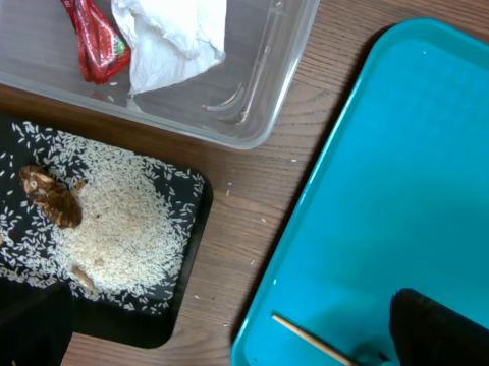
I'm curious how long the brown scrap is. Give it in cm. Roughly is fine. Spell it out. Seven centimetres.
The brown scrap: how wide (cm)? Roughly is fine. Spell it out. Three centimetres.
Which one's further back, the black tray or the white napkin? The black tray.
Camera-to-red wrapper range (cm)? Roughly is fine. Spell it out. Twenty-seven centimetres.
